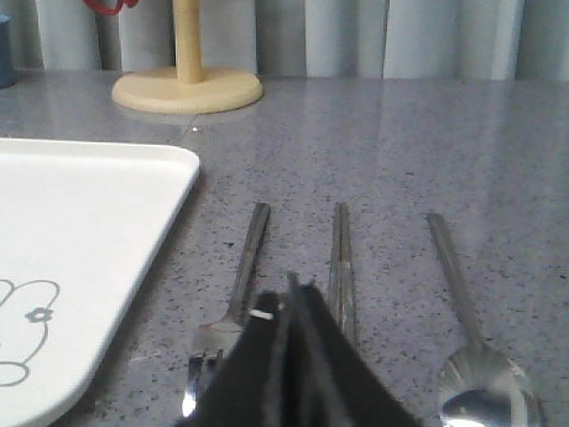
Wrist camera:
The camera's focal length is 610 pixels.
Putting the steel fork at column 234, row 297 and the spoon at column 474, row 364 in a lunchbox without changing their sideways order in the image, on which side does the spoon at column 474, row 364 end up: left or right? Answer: right
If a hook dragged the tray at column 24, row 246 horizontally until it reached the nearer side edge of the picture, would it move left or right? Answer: left
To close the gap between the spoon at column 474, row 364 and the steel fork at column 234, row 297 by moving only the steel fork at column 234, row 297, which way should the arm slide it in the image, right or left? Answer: right
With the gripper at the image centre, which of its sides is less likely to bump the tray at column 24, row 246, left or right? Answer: right
